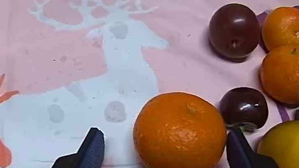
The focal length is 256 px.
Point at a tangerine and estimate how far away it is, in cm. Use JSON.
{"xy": [179, 135], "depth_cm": 10.5}
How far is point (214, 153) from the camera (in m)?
0.108
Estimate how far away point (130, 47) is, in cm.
17.9
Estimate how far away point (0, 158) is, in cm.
11.5
